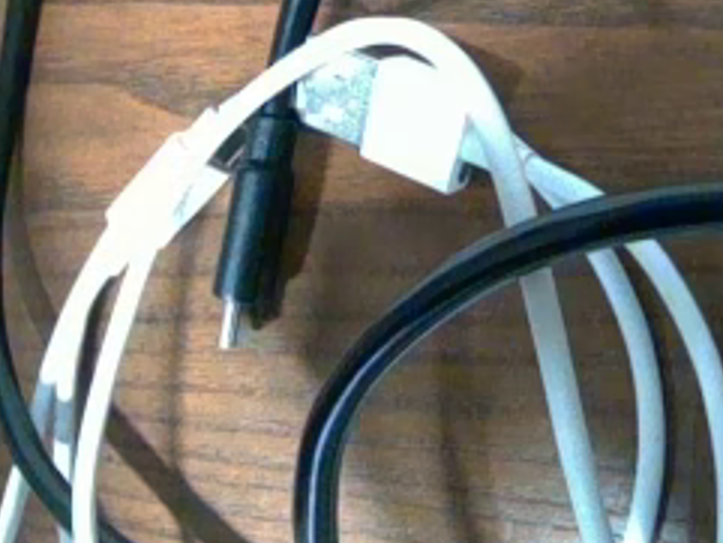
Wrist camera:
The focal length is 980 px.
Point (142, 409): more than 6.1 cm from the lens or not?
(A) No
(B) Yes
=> (B) Yes
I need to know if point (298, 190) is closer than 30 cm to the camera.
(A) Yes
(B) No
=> (A) Yes
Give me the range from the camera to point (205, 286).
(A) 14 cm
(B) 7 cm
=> (A) 14 cm
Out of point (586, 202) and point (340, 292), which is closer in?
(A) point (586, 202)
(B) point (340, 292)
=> (A) point (586, 202)
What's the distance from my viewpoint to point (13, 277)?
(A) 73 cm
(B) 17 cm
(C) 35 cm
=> (B) 17 cm
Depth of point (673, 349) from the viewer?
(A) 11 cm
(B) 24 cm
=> (A) 11 cm
